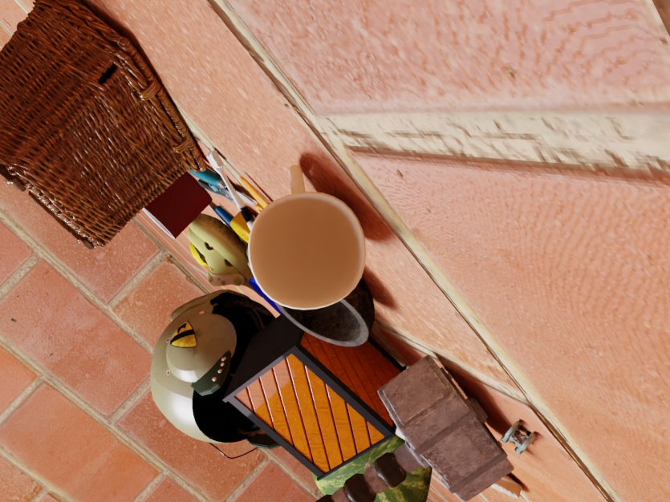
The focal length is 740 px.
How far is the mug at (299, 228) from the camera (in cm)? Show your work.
Edge pixels: (259, 212), (353, 290)
True size ≈ 10.5 cm
Apparent size = √((353 − 259)² + (290 − 212)²) = 122 px
Distance from the camera = focal length × true size / apparent size = 740 × 10.5 / 122 = 63.7 cm
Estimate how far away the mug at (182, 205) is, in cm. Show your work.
Edge pixels: (197, 182), (156, 224)
True size ≈ 8.9 cm
Apparent size = √((197 − 156)² + (224 − 182)²) = 59 px
Distance from the camera = focal length × true size / apparent size = 740 × 8.9 / 59 = 111.6 cm
